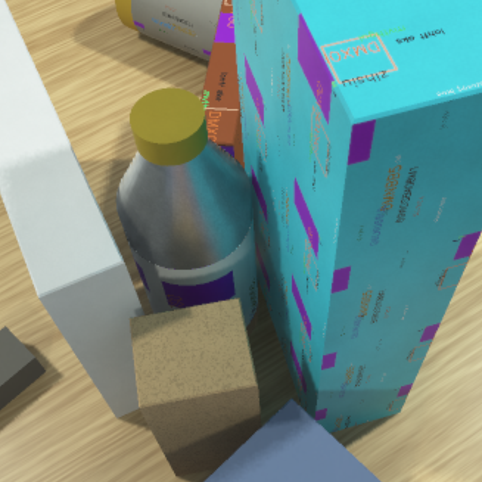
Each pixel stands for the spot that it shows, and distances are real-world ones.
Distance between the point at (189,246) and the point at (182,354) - 5 cm
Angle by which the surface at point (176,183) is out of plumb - 30 degrees
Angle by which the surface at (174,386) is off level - 0 degrees
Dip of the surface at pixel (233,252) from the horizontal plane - 90 degrees
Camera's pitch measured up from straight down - 35 degrees
